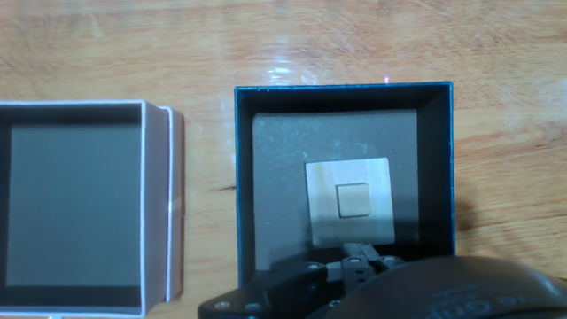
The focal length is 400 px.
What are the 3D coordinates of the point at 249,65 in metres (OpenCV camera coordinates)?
(-0.035, -0.084, 0.349)

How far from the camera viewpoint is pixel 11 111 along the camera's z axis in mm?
302

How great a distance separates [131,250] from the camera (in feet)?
1.120

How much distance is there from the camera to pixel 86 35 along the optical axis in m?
0.352

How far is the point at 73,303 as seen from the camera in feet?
0.963

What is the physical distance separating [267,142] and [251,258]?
9.7 centimetres

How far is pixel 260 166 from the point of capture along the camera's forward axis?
0.341 m

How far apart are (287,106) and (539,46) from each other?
22.5 centimetres

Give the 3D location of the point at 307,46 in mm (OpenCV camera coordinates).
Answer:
(16, -100, 349)

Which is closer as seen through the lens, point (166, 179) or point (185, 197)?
point (166, 179)

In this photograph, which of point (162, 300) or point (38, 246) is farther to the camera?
point (38, 246)

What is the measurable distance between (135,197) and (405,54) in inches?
10.31

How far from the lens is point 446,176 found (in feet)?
0.913

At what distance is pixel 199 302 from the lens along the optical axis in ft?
1.138

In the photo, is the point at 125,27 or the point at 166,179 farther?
the point at 125,27

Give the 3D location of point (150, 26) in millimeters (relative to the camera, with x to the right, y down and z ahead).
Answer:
(-121, -118, 351)

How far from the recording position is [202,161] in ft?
1.145

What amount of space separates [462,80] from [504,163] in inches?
3.16

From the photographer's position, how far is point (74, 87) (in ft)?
1.152

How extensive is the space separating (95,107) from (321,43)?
0.188m

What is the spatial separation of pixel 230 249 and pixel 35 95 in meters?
0.217
